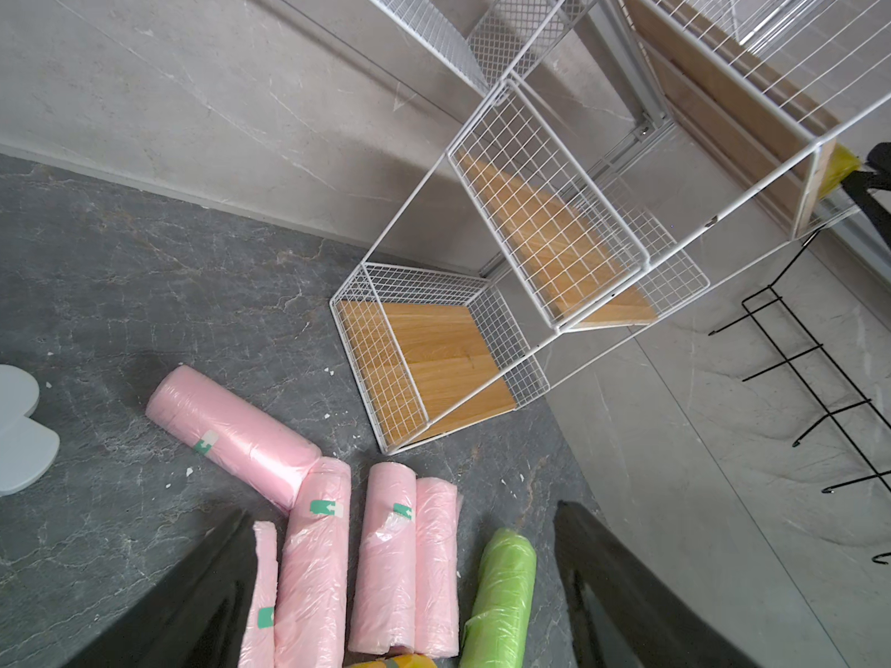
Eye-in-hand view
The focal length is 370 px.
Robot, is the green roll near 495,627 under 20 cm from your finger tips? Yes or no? no
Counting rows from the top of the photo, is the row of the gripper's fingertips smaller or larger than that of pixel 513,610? smaller
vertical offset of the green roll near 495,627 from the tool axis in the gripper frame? 30.1 cm down
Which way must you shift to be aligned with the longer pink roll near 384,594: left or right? left
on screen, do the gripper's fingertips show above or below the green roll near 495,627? above
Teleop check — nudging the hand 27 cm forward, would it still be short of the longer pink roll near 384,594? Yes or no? no
